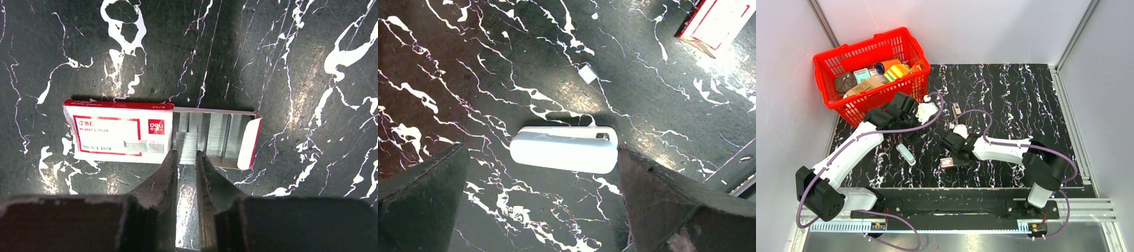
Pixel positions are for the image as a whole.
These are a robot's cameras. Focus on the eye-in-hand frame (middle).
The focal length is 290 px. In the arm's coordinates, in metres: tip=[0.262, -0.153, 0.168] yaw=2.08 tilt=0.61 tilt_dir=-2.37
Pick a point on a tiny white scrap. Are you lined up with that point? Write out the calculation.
Tiny white scrap: at (587, 74)
Where the gripper would land, going straight down: (570, 88)
Error right in the picture ≈ 0.018 m
Error up in the picture ≈ 0.015 m
Picture right, in the arm's axes = (cos(yaw), sin(yaw)) = (cos(2.08), sin(2.08)) = (-0.487, 0.873)
Picture up, in the arm's axes = (-sin(yaw), cos(yaw)) = (-0.873, -0.487)
Move = error right · picture right + error up · picture up = 0.018 · (-0.487, 0.873) + 0.015 · (-0.873, -0.487) = (-0.022, 0.008) m
Goal = tip + move = (0.262, -0.153) + (-0.022, 0.008) = (0.240, -0.145) m
Distance to move = √((-0.022)² + 0.008²) = 0.023 m
Lined up (within 0.02 m)? 0.023 ≥ 0.02, so no
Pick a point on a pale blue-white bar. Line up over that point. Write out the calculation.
Pale blue-white bar: at (564, 149)
Where the gripper would land, going straight down: (570, 88)
Error right in the picture ≈ 0.001 m
Error up in the picture ≈ -0.047 m
Picture right, in the arm's axes = (cos(yaw), sin(yaw)) = (cos(2.08), sin(2.08)) = (-0.487, 0.873)
Picture up, in the arm's axes = (-sin(yaw), cos(yaw)) = (-0.873, -0.487)
Move = error right · picture right + error up · picture up = 0.001 · (-0.487, 0.873) + (-0.047) · (-0.873, -0.487) = (0.041, 0.024) m
Goal = tip + move = (0.262, -0.153) + (0.041, 0.024) = (0.303, -0.129) m
Distance to move = √(0.041² + 0.024²) = 0.048 m
Already lined up (within 0.02 m)? 0.048 ≥ 0.02, so no
